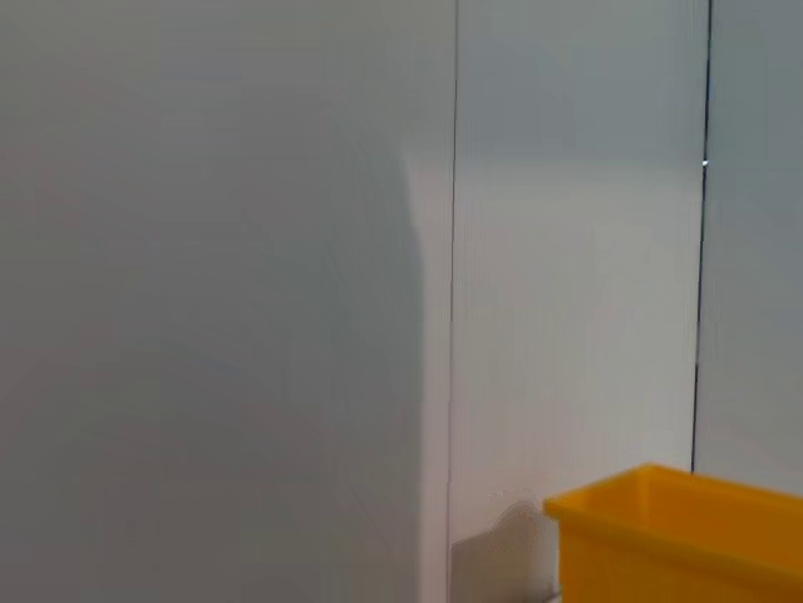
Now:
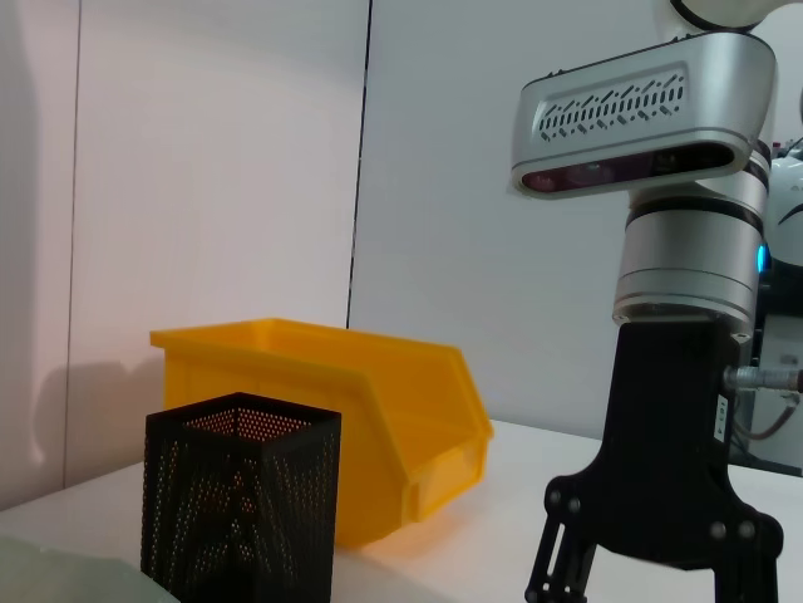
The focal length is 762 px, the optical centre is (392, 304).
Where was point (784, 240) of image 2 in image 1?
out of view
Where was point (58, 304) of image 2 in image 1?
[438, 464]
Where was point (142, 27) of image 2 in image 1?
[507, 165]
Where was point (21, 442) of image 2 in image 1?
out of view
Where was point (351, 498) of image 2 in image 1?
out of view
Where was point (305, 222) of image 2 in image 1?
[651, 335]
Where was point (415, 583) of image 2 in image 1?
out of view
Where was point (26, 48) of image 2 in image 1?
[413, 212]
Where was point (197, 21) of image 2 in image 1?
[554, 147]
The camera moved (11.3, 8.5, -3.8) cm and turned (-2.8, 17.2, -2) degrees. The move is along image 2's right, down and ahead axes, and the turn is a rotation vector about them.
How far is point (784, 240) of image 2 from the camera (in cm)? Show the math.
In image 1: out of view, so can't triangulate
Estimated depth ≈ 208.8 cm
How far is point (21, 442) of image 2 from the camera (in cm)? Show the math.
In image 1: out of view, so can't triangulate
Estimated depth ≈ 55.3 cm
